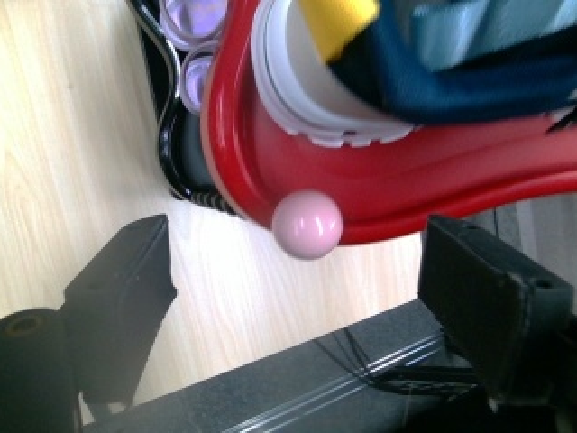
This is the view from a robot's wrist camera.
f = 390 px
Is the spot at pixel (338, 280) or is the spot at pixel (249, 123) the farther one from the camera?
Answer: the spot at pixel (338, 280)
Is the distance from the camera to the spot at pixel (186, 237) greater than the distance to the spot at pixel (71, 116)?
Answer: yes
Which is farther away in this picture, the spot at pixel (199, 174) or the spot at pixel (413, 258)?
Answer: the spot at pixel (413, 258)
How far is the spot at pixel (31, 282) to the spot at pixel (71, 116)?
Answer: 193 mm
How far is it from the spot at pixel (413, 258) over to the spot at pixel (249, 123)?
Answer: 500 mm
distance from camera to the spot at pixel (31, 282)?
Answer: 422 mm
